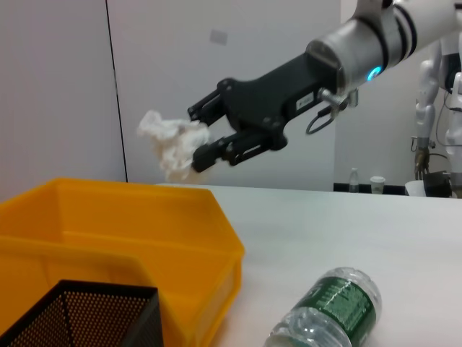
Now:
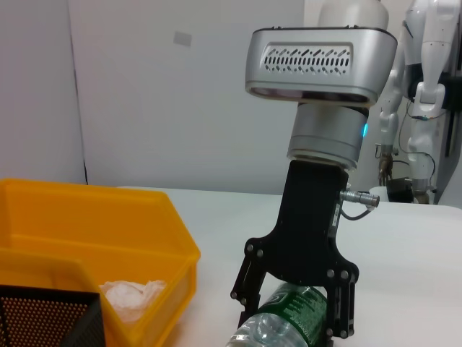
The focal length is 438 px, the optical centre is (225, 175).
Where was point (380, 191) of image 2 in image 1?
[416, 186]
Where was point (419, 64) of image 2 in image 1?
[457, 54]
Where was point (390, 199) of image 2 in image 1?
[426, 194]
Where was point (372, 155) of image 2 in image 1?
[407, 148]
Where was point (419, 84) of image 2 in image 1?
[457, 74]
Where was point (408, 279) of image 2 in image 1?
[454, 275]
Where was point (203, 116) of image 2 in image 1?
hidden
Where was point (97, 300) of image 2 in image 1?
[155, 294]
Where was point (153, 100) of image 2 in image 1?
[190, 99]
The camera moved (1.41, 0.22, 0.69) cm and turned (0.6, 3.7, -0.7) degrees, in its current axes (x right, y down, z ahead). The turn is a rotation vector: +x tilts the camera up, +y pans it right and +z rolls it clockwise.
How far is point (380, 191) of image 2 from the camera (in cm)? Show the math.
Match in image 1: (416, 186)
Lens distortion: small
Corrected for the turn = (416, 186) rotated by (-0.6, -3.7, 0.7) degrees = (383, 192)
Parallax in x = 383 - 380 = 3 px, too small to triangulate
Estimated depth ≈ 218.0 cm
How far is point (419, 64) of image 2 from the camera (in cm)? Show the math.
Match in image 1: (457, 54)
Lens distortion: small
Corrected for the turn = (457, 54) rotated by (-0.6, -3.7, 0.7) degrees = (423, 65)
Parallax in x = 423 - 419 = 4 px, too small to triangulate
Estimated depth ≈ 184.4 cm
